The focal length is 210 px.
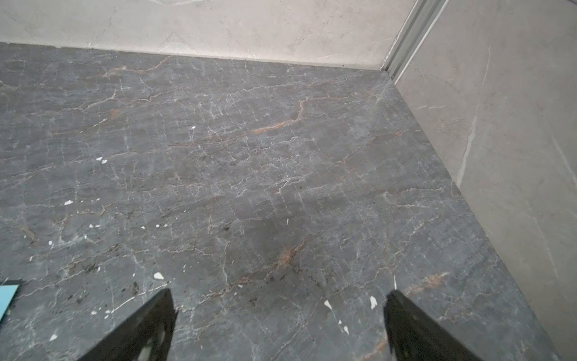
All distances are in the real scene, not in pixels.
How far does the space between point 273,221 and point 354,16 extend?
0.388 m

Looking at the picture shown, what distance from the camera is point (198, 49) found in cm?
38.7

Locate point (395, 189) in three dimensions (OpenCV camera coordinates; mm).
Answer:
(145, 12, 297)

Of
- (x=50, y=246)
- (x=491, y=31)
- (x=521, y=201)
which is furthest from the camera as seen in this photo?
(x=491, y=31)

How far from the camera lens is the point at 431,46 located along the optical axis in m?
0.411

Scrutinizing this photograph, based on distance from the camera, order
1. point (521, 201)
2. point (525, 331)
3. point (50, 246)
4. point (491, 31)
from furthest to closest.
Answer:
1. point (491, 31)
2. point (521, 201)
3. point (525, 331)
4. point (50, 246)

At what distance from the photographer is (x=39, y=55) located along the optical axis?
0.305 m

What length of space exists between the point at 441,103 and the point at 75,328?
1.840ft

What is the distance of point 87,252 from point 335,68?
0.456 metres

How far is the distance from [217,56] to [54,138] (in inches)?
10.69

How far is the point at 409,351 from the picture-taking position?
0.265 ft

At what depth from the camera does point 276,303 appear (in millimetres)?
202

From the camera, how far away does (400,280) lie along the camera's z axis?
0.773 ft

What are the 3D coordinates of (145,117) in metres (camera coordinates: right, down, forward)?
(-0.195, -0.080, 0.283)

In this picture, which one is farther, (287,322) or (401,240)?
(401,240)

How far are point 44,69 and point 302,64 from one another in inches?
16.43

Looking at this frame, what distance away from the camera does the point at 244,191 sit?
254mm

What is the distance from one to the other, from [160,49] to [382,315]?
1.612ft

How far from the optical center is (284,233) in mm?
238

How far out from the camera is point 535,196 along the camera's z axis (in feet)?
0.943

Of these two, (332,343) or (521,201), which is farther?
(521,201)

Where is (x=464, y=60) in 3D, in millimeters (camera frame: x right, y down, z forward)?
(287, -185, 360)

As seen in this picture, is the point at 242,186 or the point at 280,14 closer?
the point at 242,186
